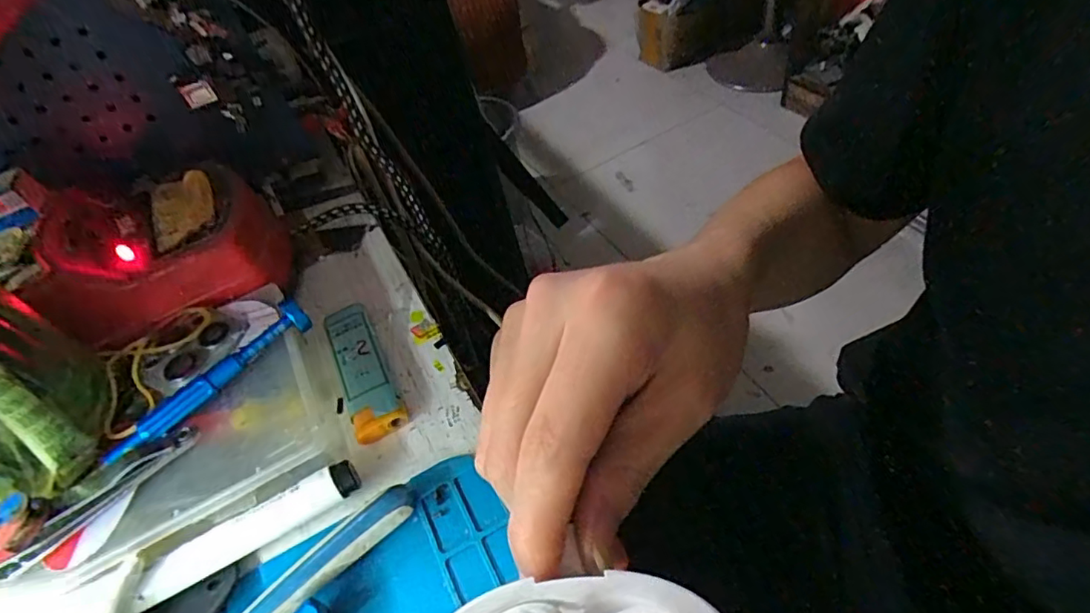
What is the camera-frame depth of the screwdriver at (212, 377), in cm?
23.7
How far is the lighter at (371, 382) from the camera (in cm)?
27.0
